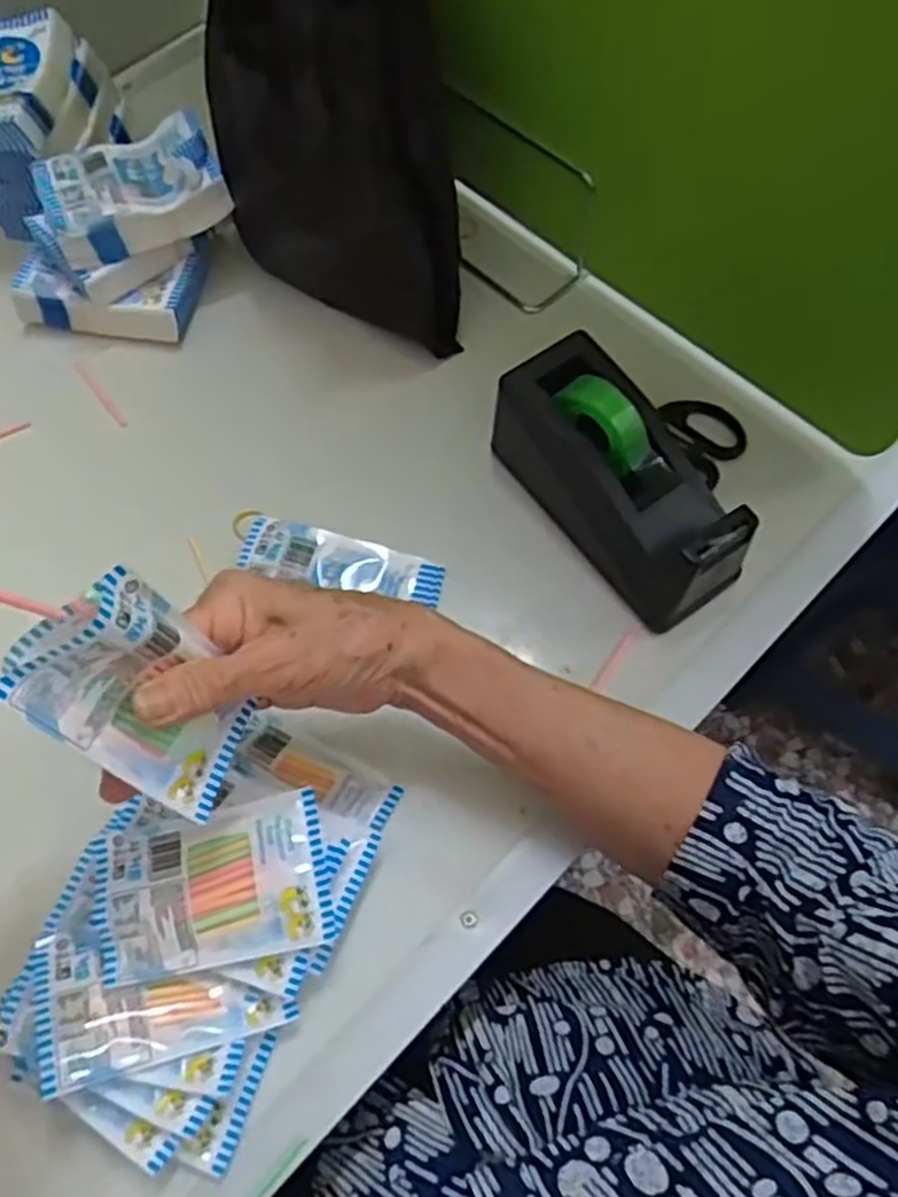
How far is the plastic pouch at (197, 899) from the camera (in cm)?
37.4
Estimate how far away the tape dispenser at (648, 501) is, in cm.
45.2
